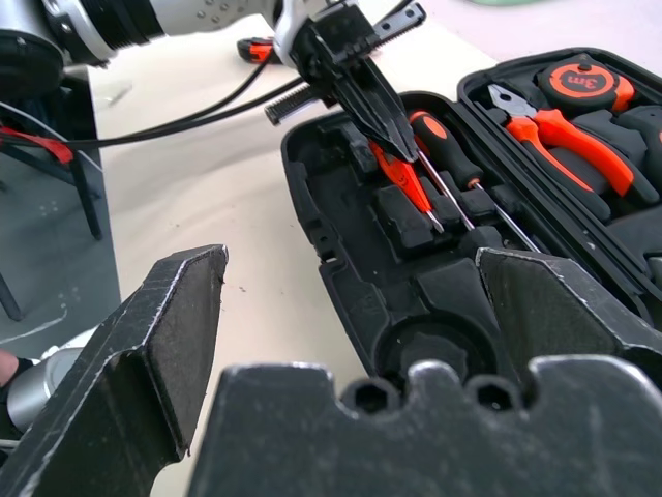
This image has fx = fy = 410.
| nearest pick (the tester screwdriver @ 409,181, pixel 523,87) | The tester screwdriver @ 409,181. |
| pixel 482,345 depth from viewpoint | 8 inches. |
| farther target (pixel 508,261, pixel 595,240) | Pixel 595,240. |
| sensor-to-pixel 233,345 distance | 9 inches. |
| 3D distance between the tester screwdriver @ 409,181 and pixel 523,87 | 6 inches. |
